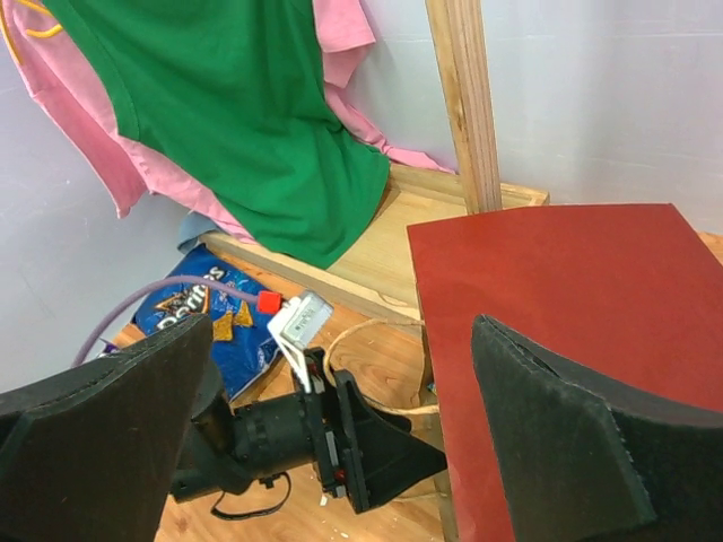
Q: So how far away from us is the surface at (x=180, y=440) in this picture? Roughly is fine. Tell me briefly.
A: Around 13cm.
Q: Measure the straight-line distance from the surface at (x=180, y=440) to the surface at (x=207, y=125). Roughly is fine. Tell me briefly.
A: Close to 53cm.
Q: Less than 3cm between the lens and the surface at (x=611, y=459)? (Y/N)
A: N
